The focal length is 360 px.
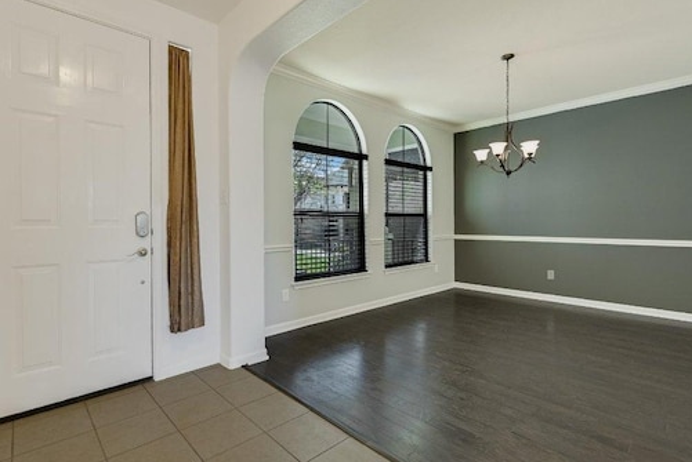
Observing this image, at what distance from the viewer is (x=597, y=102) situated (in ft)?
15.4

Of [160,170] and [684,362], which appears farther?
[684,362]

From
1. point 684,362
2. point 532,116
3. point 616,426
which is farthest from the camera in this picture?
point 532,116

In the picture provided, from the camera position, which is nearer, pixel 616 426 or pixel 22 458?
pixel 22 458

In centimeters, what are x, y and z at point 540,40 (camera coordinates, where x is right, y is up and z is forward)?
(166, 164, 314)

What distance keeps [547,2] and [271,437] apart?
132 inches

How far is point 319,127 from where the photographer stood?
415 cm

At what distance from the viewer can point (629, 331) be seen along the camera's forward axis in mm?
3811

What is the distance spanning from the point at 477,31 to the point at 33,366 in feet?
12.8

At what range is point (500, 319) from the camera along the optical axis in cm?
427

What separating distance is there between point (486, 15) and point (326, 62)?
148cm

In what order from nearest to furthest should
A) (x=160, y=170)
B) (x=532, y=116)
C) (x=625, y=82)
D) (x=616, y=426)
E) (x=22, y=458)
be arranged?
1. (x=22, y=458)
2. (x=616, y=426)
3. (x=160, y=170)
4. (x=625, y=82)
5. (x=532, y=116)

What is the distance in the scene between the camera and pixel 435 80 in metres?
4.01

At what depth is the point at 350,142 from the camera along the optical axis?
4.49 m

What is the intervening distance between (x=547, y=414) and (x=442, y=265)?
3732 mm

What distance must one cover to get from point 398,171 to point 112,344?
4.03 metres

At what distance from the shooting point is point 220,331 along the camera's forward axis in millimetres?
2895

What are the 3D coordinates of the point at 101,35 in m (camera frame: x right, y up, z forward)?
(-1.61, 1.29, 2.29)

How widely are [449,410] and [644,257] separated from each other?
374 centimetres

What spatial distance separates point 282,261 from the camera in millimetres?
3715

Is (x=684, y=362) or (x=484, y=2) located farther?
(x=684, y=362)

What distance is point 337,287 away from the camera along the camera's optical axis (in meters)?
4.24

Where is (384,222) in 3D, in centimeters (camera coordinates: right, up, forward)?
(51, 12, 488)
